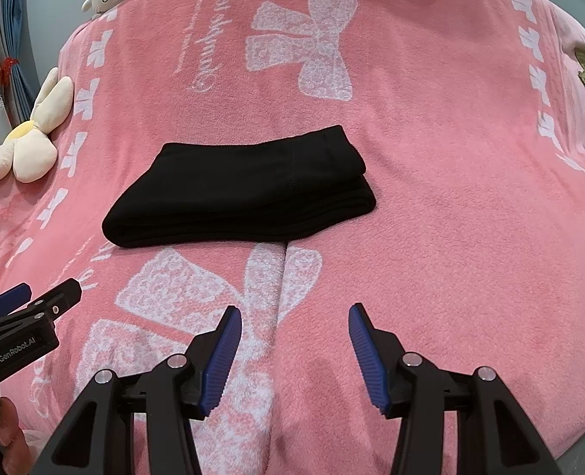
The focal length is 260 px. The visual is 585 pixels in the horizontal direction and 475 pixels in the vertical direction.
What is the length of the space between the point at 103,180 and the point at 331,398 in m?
0.535

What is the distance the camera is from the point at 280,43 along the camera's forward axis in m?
0.405

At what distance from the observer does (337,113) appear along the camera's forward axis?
411 mm

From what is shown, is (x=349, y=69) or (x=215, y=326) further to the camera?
(x=349, y=69)

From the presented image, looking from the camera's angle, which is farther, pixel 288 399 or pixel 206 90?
pixel 206 90

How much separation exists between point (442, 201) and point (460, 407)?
0.237 meters

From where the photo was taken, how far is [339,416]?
0.138 meters

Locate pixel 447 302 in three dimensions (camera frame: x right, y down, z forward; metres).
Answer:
(0.111, 0.046, 0.164)

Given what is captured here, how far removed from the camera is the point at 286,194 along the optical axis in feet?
0.820

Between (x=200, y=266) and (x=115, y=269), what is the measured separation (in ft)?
0.356

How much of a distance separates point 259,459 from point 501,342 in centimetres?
18.0

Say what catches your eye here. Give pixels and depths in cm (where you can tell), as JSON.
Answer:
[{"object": "cream flower plush", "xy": [23, 142]}, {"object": "black pants", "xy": [244, 190], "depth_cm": 26.4}, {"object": "bed", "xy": [445, 219], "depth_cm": 22.8}]

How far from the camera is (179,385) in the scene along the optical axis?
6.6cm

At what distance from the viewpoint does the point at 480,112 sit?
36.3 centimetres

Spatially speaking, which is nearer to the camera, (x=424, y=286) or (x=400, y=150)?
(x=424, y=286)

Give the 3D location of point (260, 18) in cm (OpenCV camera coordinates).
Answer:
(-6.5, -43.7, 39.4)

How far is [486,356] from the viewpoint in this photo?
0.413ft

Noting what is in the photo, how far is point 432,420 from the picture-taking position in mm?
49
